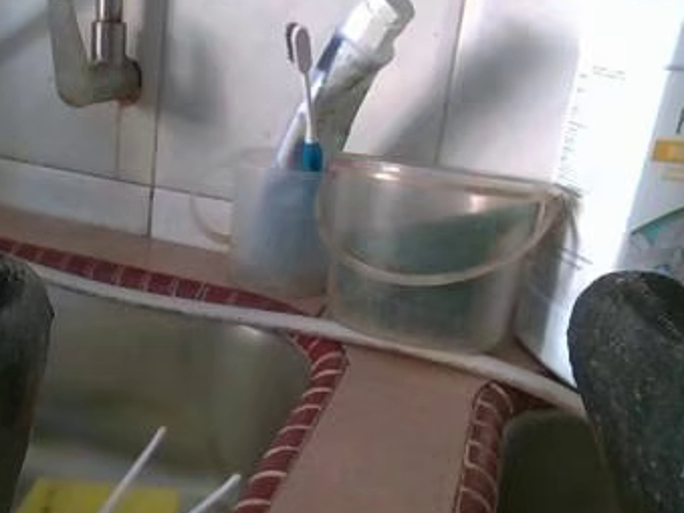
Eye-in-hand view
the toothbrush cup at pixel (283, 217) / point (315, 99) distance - 3 in
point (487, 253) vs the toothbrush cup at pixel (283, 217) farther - the toothbrush cup at pixel (283, 217)
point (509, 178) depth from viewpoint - 19 in
